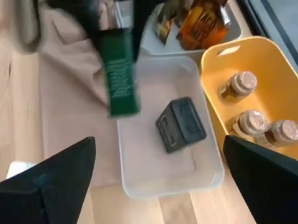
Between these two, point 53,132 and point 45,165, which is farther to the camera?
point 53,132

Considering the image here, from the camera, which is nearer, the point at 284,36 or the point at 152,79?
the point at 152,79

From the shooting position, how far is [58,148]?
283 millimetres

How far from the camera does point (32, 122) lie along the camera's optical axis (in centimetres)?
29.3

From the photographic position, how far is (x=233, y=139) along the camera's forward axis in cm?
10.1

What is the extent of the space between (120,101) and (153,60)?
0.14m

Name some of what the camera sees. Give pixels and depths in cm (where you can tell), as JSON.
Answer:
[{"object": "pale grey tray", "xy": [153, 38], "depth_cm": 38.3}, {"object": "yellow plastic tray", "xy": [289, 81], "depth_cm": 32.1}, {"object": "clear plastic tray", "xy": [168, 171]}, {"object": "green tin", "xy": [120, 75], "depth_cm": 17.8}]

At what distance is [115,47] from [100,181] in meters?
0.19

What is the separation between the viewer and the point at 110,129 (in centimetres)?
31.0

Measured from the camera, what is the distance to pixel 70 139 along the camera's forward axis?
29.2 centimetres

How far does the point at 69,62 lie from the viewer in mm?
326

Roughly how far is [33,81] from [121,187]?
0.22 meters

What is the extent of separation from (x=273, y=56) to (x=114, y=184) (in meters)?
0.33

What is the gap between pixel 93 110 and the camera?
31.4cm

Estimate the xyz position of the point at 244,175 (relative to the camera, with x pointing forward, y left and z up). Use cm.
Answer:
(9.0, -4.2, -2.8)

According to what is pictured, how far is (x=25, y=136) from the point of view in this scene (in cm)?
28.4

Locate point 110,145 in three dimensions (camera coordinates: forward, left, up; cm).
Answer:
(30.0, 5.8, -5.1)

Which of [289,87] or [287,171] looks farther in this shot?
[289,87]
